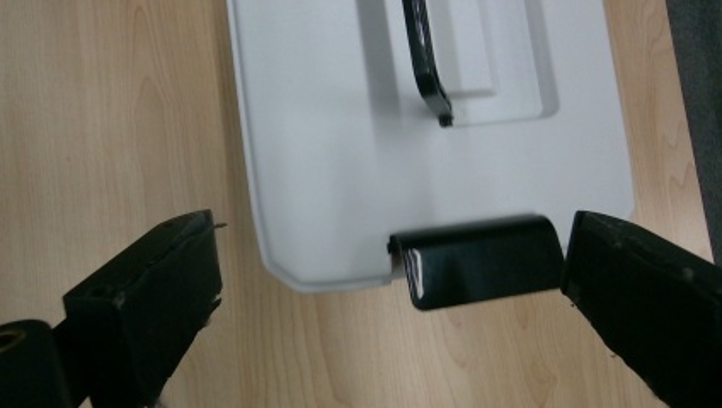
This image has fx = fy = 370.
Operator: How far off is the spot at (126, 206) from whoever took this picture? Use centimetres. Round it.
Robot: 28 centimetres.
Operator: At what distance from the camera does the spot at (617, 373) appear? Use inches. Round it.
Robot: 13 inches.
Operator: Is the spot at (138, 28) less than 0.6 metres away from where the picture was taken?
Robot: Yes.
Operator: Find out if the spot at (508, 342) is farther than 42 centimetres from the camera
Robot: No.
